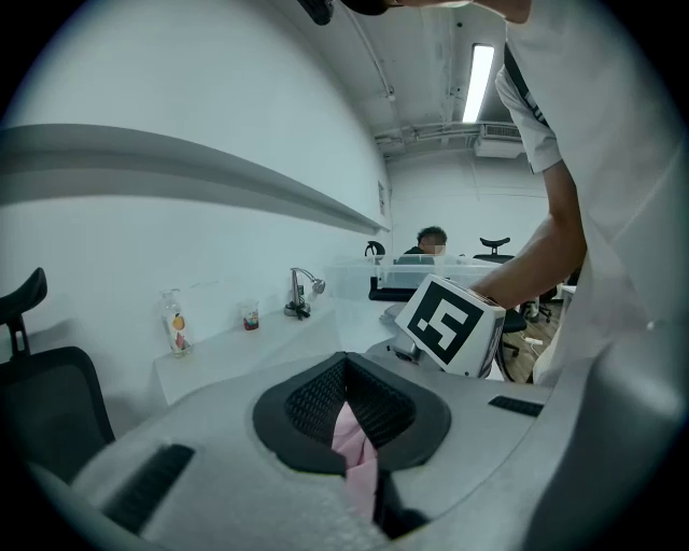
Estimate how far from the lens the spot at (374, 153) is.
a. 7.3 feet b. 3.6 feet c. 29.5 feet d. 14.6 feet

a

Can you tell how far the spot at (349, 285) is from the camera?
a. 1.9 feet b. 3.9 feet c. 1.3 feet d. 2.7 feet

c

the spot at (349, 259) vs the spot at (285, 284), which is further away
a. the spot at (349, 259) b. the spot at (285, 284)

a

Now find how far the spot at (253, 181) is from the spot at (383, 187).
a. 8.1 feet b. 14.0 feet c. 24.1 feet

a

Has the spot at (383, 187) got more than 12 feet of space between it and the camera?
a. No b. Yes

a

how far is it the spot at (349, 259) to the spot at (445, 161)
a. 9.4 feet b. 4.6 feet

a

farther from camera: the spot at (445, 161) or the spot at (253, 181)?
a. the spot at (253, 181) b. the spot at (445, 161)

b

